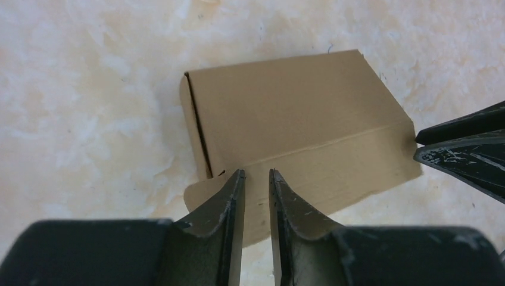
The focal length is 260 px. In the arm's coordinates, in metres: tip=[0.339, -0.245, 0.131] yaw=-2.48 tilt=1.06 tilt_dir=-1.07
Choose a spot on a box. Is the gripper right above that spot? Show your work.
Box: pixel (302, 115)
Spot straight below the gripper: (248, 177)
Error right in the picture ≈ 0.047 m
Error up in the picture ≈ 0.049 m
Picture right, in the arm's axes = (cos(yaw), sin(yaw)) = (cos(-2.48), sin(-2.48)) = (-0.789, -0.614)
Picture up, in the arm's axes = (-sin(yaw), cos(yaw)) = (0.614, -0.789)
Move = error right × picture right + error up × picture up = 0.047 × (-0.789, -0.614) + 0.049 × (0.614, -0.789) = (-0.007, -0.068) m
New position = tip + move = (0.339, -0.245) + (-0.007, -0.068) = (0.332, -0.313) m
Length of the move = √((-0.007)² + (-0.068)²) = 0.068 m
Lined up (within 0.02 m)? 0.068 ≥ 0.02, so no
